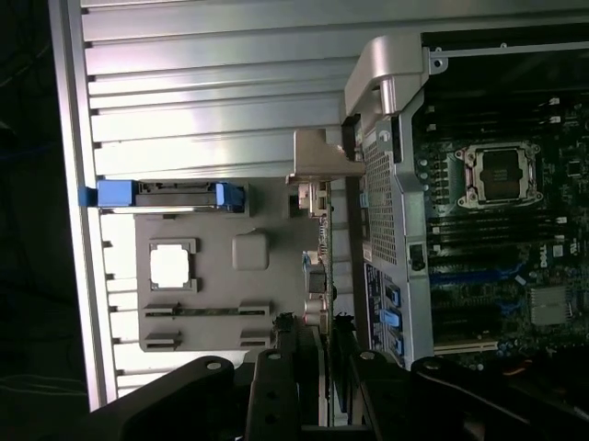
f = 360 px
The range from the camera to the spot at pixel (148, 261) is 42.8 cm.
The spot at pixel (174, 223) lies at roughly 43.1 cm from the camera.
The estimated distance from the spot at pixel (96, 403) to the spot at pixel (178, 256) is 21.8 cm.
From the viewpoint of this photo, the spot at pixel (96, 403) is 44.5 cm away.
